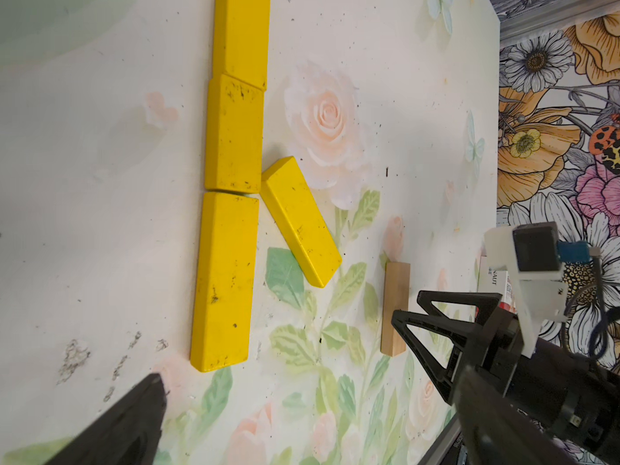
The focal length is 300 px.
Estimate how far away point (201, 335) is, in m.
0.15
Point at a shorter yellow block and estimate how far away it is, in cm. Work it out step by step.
Position in the image: (300, 221)
Edges: (272, 165), (329, 280)
Span in the image = √((329 - 272)² + (280 - 165)²) = 128 px
Physical span ≈ 9.0 cm
Distance from the camera = focal length × physical span / span in the image = 300 × 9.0 / 128 = 21.1 cm
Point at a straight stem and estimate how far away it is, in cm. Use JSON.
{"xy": [234, 132], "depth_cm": 16.5}
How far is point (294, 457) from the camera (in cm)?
22.0
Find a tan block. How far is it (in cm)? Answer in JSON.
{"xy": [395, 305], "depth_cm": 30.3}
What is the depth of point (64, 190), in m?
0.12
